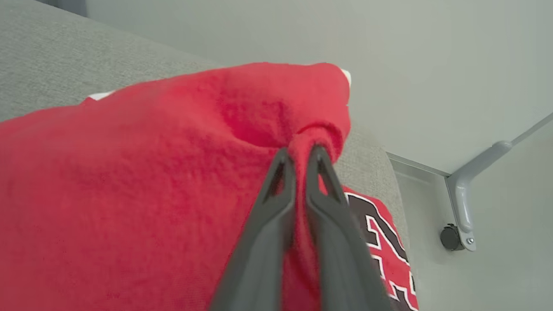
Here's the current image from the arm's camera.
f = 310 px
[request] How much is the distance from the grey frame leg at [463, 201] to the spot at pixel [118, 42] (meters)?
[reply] Best guess: 0.807 meters.
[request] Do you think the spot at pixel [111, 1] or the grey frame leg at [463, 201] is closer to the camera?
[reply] Pretty sure it's the spot at pixel [111, 1].
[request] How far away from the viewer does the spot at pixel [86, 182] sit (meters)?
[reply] 0.122 meters.
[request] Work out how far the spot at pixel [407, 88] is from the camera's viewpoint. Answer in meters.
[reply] 0.618 meters.
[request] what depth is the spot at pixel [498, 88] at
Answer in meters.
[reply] 0.587 meters from the camera.
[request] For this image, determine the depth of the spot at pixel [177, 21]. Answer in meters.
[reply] Looks like 0.573 meters.
